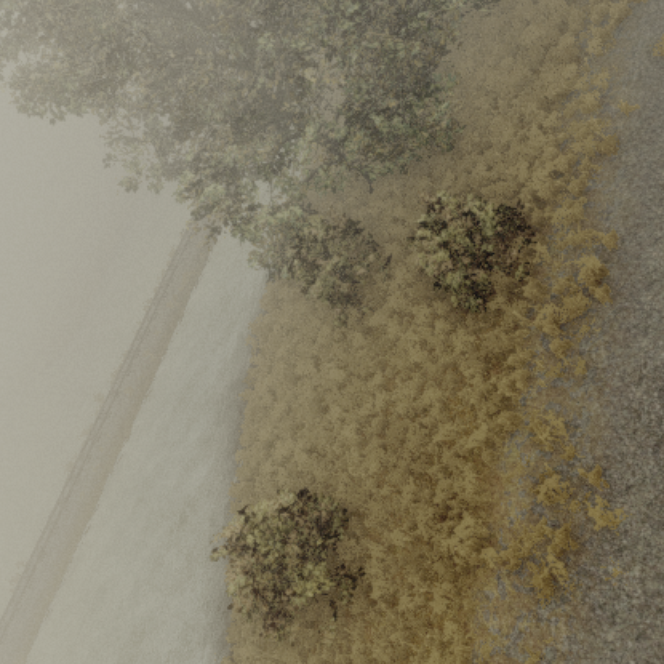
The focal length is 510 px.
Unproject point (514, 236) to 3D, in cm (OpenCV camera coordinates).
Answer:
(465, -248, 1365)

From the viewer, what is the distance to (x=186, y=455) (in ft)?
73.7

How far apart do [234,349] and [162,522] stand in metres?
8.12

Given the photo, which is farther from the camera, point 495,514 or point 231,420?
point 231,420

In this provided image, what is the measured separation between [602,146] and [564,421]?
660 centimetres

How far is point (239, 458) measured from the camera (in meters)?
18.2

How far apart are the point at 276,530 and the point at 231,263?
21.4 metres

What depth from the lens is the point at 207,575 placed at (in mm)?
17074

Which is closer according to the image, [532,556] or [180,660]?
[532,556]

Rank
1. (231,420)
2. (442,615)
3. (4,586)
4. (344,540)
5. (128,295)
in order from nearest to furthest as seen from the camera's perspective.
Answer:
1. (442,615)
2. (344,540)
3. (231,420)
4. (4,586)
5. (128,295)

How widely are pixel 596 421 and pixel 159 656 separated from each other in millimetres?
16009

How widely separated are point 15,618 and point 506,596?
94.6 feet

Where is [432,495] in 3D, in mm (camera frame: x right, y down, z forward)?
(2238, 3716, 11862)

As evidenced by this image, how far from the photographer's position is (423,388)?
13.6 meters

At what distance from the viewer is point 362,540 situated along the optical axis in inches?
490

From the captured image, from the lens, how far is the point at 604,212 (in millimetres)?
11968

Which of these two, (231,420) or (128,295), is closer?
(231,420)

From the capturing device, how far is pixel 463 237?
38.6 feet

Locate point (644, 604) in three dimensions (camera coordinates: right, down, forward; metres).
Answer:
(4.65, 4.09, 8.09)

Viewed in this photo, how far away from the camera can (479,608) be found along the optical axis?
989 cm

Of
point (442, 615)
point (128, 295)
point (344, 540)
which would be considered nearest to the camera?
point (442, 615)
